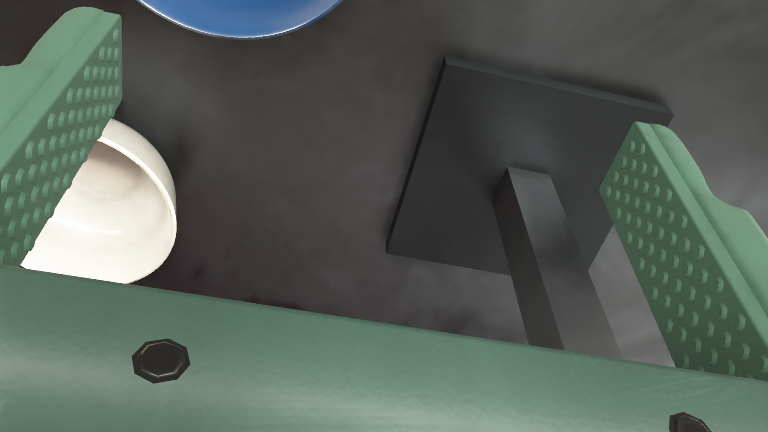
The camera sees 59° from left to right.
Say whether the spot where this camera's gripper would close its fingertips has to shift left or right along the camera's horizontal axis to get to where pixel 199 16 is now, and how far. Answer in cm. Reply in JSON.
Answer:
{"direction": "left", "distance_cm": 7.4}

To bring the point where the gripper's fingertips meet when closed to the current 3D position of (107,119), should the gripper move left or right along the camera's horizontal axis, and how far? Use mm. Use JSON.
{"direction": "left", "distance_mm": 56}

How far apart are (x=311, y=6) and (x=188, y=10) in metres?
0.050

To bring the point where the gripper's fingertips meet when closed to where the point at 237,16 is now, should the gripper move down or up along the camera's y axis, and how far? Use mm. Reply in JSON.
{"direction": "up", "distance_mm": 59}

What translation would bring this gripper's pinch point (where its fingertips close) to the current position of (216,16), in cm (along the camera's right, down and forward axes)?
(-6.8, -5.8, 12.8)

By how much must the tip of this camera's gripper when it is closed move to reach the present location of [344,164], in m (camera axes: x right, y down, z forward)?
(-0.021, -0.004, 0.218)

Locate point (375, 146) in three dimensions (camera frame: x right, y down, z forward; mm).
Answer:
(-5, -37, 362)

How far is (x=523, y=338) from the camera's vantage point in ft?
1.483

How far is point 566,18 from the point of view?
0.323 metres

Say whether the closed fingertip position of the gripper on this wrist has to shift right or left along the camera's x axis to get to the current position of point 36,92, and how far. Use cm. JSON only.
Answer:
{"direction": "left", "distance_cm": 5.5}

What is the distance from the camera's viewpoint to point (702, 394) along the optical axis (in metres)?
0.071

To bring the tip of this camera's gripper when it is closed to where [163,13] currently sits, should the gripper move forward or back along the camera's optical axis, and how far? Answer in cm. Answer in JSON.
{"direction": "forward", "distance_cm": 11.7}

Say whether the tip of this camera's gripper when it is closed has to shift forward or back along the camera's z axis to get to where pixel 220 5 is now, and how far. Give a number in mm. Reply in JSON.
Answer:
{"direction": "forward", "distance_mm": 133}

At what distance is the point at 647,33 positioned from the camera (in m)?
0.328

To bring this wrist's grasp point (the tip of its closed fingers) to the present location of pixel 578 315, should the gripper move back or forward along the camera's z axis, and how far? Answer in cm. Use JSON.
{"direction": "forward", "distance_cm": 12.3}

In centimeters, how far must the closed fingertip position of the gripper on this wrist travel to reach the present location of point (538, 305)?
16.3

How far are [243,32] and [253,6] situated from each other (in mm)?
18

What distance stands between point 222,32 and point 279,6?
27 millimetres

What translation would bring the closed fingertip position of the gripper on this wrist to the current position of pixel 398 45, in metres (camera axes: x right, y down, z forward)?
(0.007, -0.059, 0.178)

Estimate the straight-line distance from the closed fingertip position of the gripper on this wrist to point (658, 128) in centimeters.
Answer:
6.1
